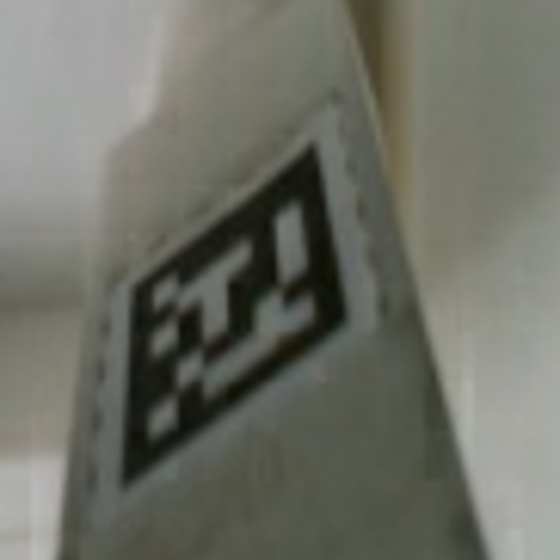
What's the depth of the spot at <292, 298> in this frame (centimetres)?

8 cm.

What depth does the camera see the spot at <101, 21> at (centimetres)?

14 cm.

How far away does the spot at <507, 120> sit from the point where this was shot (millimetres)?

125 mm.

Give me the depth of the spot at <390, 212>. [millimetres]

88 mm.

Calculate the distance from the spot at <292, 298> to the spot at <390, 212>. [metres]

0.01 m.

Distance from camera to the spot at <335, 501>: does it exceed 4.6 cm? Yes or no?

Yes.

